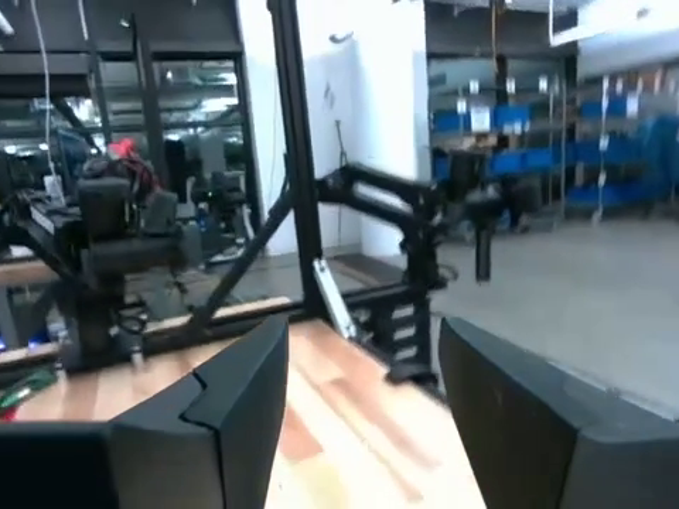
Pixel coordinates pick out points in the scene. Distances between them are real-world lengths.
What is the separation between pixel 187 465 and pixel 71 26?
4444 mm

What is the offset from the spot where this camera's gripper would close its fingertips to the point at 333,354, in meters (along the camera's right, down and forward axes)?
(-0.017, 0.126, 0.561)

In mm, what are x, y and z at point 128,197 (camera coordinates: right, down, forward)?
(-281, -76, 598)

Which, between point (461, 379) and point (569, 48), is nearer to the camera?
point (461, 379)

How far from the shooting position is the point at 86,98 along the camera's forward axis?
142.24 inches

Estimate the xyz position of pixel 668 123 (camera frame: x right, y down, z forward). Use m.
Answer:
(3.400, -1.353, 4.814)

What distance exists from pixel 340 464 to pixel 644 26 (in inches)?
233.35

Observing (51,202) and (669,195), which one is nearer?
(51,202)

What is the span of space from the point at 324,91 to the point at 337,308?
171.75 inches

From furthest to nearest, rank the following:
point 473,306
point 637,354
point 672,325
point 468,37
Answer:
point 468,37, point 473,306, point 672,325, point 637,354

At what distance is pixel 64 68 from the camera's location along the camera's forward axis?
11.640 ft

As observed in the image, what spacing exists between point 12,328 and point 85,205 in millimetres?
1670

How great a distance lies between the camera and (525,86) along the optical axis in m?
5.10

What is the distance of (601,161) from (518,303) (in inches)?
112.77

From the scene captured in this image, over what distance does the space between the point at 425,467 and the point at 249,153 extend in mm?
4056

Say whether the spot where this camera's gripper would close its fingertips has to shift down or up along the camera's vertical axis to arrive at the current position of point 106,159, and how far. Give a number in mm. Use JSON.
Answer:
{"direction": "up", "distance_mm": 153}

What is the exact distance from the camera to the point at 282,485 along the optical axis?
1.308 ft

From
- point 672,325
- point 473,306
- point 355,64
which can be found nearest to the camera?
point 672,325

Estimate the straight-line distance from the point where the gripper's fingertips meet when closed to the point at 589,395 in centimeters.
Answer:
5.1

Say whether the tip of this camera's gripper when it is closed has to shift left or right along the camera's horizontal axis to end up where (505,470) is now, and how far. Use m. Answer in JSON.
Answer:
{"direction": "right", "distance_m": 0.021}

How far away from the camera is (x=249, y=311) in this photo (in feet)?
2.71

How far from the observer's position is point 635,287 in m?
3.34

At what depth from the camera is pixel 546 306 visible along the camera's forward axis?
3149mm

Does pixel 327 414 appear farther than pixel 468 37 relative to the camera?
No

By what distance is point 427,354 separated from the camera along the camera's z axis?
90.1 cm

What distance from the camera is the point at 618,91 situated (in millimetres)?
5004

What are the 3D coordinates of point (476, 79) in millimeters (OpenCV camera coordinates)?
(1462, -1877, 4972)
